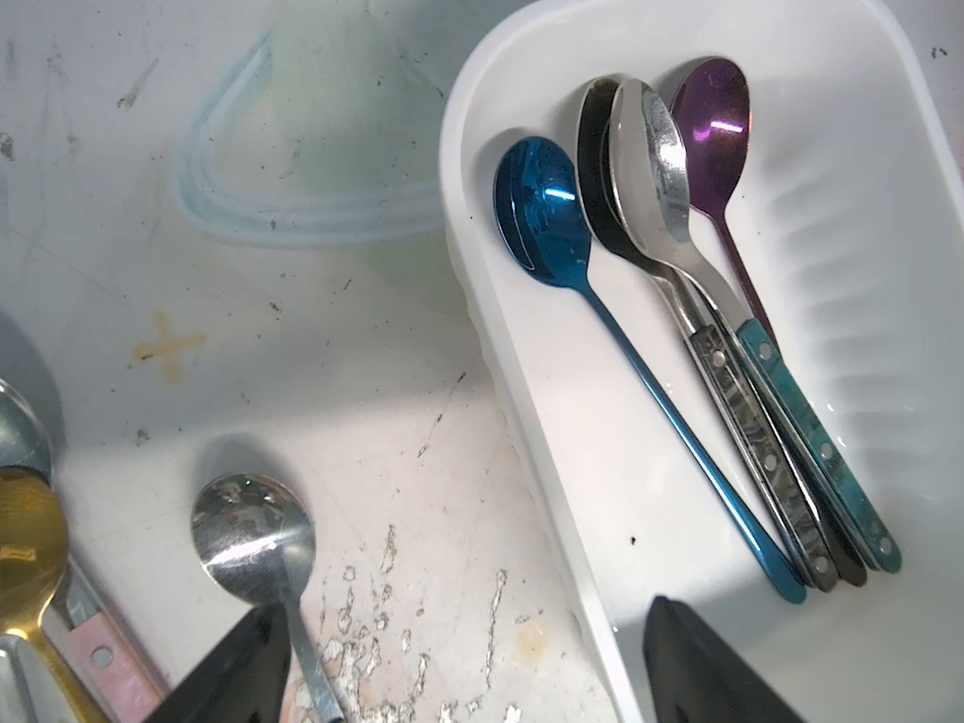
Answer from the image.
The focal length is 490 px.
Suppose a hand presses on the camera-view left side of the silver spoon at (250, 525) and shoves it sideways; will the silver spoon at (250, 525) go toward the gripper or away from the gripper?
toward the gripper
Suppose the purple spoon at (713, 95) is dragged straight away from the silver spoon at (250, 525). Which way does it move in the camera's view, right or left?
right
Answer false or true: the blue spoon at (543, 223) is to the right of the purple spoon at (713, 95).
false
If pixels are streamed from the bottom row upward, does the silver spoon at (250, 525) arrive before the purple spoon at (713, 95)?
yes
Using the usual image convention with the origin at the top-left corner, which has a smaller row index: the silver spoon at (250, 525) or the purple spoon at (713, 95)?
the purple spoon
